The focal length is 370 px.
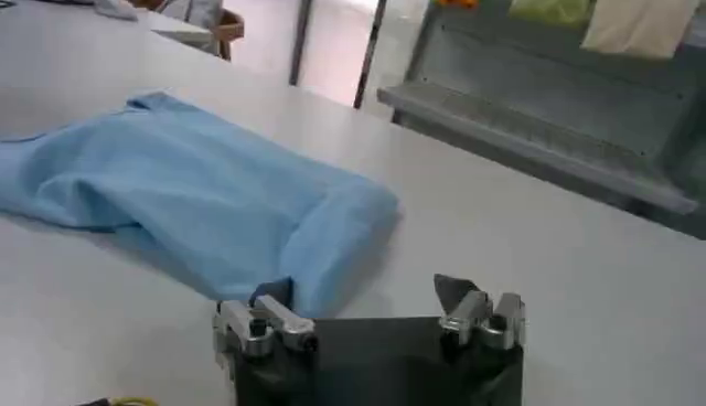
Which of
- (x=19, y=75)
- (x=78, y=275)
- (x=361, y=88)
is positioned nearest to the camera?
(x=78, y=275)

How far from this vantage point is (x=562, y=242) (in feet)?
1.286

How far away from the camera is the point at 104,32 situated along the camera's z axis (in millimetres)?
694

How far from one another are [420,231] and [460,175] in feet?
0.597

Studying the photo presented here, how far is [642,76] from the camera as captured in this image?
115.0 centimetres

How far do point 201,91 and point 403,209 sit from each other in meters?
0.363

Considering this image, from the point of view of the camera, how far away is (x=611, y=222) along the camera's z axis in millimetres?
480

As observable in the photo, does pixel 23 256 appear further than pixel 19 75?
No

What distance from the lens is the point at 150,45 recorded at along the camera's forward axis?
0.690m

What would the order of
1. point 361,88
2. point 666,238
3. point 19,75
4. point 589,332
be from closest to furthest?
1. point 589,332
2. point 19,75
3. point 666,238
4. point 361,88

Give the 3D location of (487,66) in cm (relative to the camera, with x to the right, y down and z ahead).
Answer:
(47.7, -52.6, 133.7)

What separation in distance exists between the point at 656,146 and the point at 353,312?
1.415 m

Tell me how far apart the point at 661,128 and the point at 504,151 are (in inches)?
18.89

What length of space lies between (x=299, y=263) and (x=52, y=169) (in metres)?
0.191

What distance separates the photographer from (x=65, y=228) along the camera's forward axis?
0.237 m

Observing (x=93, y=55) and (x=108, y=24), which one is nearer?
(x=93, y=55)

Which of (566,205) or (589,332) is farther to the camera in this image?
(566,205)

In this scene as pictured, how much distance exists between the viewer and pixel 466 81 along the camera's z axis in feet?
4.551

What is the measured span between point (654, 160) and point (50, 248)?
1546 millimetres

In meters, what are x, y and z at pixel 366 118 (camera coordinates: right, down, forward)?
(0.016, -0.152, 0.611)

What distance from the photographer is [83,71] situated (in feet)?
1.592

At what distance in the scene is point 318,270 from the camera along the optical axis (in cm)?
23.7

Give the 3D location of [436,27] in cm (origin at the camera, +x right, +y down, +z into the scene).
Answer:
(29.7, -68.5, 136.4)
